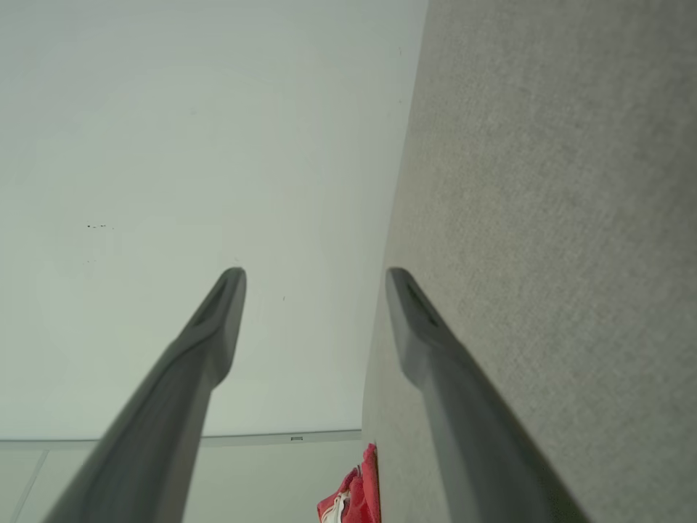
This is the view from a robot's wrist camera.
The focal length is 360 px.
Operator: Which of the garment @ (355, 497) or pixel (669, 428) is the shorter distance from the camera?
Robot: Pixel (669, 428) is in front.
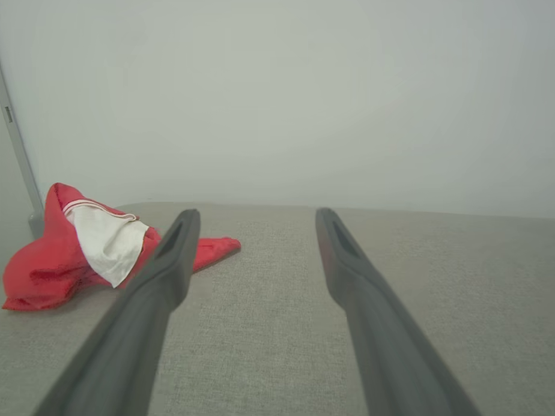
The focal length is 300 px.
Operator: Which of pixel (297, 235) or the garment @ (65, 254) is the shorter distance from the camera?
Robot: The garment @ (65, 254) is in front.
